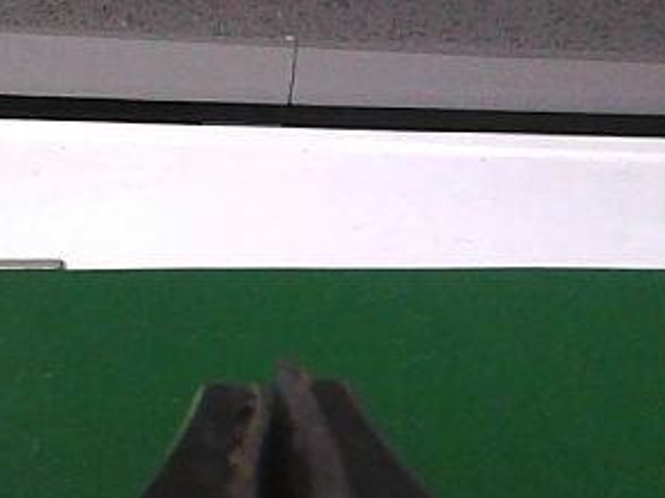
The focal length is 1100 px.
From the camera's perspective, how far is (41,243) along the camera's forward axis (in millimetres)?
508

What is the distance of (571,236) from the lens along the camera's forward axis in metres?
0.557

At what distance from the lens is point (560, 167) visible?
1.970 ft

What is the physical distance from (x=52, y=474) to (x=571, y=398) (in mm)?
174

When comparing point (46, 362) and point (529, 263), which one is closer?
point (46, 362)

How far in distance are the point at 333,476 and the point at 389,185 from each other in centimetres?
47.8

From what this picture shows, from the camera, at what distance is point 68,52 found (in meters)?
0.558

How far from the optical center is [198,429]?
0.358ft

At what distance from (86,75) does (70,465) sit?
0.285 m

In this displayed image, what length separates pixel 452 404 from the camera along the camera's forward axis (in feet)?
1.230

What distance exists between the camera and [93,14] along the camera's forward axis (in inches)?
21.27

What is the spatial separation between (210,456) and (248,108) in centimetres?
51.2

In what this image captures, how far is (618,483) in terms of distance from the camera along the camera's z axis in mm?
359

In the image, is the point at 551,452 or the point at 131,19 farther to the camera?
the point at 131,19

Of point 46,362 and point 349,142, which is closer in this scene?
point 46,362

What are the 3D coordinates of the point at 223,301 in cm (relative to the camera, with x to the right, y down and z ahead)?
(-3.9, 1.9, 39.8)

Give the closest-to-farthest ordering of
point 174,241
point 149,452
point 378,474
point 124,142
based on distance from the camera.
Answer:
1. point 378,474
2. point 149,452
3. point 174,241
4. point 124,142

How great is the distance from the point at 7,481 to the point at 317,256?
22.3 cm

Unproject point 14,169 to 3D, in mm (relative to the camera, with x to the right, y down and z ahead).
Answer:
(-160, -40, 544)

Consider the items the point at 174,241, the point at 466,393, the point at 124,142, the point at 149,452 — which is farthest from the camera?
the point at 124,142

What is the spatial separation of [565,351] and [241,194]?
0.682ft

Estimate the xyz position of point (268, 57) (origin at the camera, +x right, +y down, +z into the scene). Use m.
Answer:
(-0.034, -0.101, 0.574)

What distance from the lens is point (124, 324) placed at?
1.260 ft
